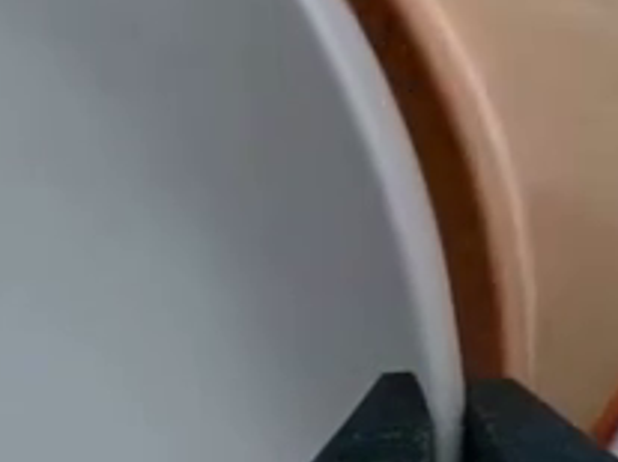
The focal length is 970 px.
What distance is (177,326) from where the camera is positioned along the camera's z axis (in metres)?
0.148

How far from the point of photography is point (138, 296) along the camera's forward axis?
0.497 feet

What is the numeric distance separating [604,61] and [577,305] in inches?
1.56

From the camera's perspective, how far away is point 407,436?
8.5 cm

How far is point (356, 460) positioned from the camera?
80mm

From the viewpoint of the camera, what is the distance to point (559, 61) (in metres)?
0.154

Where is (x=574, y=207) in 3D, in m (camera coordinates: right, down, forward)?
(0.043, -0.004, 0.155)

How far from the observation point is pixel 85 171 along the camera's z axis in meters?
0.153

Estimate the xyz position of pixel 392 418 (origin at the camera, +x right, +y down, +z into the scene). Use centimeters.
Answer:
(0.8, 1.7, 8.9)

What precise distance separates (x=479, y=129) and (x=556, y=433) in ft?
0.265

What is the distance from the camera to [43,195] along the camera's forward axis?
158mm

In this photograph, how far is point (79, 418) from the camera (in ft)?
0.532

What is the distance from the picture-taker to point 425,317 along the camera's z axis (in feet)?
0.357

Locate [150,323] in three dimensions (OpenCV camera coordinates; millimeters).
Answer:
(-24, 14, 151)
